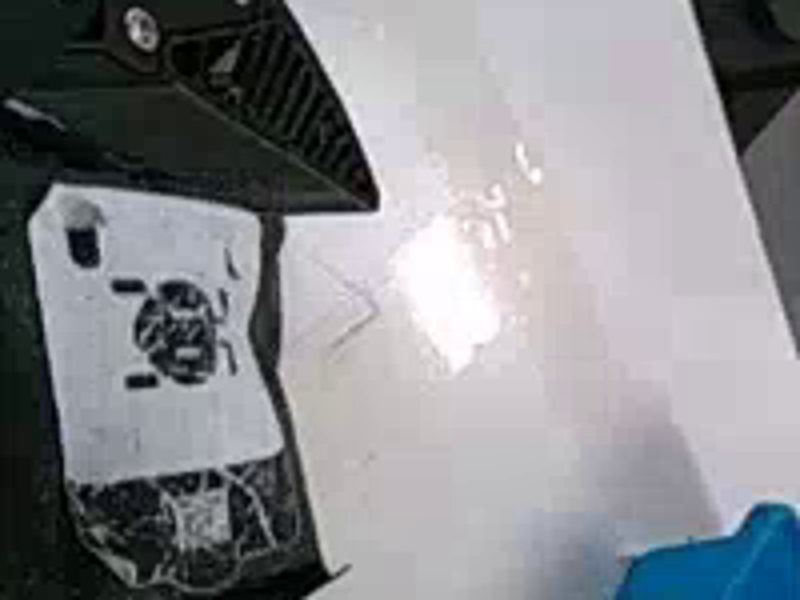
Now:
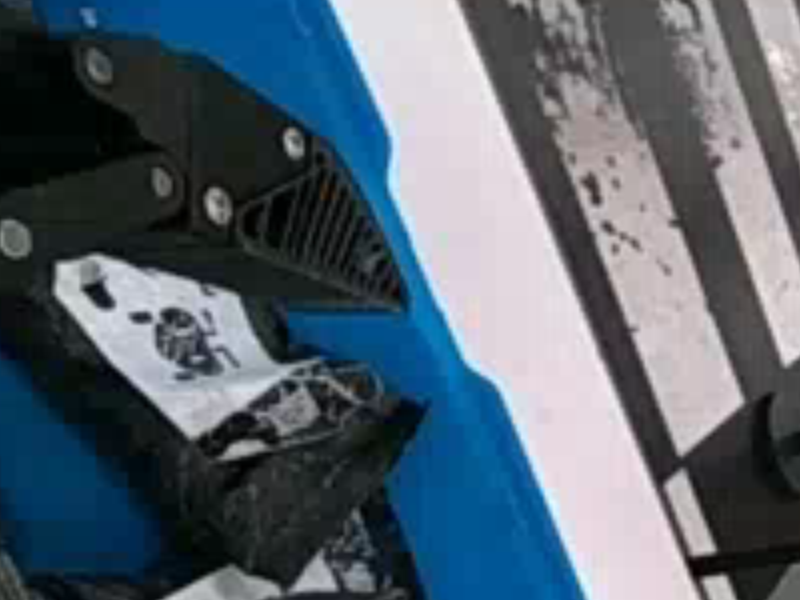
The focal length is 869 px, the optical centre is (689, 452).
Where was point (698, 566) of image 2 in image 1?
hidden
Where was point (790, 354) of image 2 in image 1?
out of view
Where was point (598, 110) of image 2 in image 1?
out of view
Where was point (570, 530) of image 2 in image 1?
out of view
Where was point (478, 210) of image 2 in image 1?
out of view
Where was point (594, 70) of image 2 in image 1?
out of view
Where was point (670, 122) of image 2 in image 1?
out of view
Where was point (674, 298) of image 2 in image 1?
out of view
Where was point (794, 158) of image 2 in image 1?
out of view
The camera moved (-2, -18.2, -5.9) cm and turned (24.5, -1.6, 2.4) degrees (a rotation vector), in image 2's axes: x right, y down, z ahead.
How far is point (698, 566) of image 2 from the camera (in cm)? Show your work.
Same point in image 1: hidden, so can't triangulate
Estimated depth ≈ 182.9 cm
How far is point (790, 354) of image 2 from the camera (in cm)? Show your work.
Same point in image 1: out of view, so can't triangulate
Estimated depth ≈ 268.0 cm
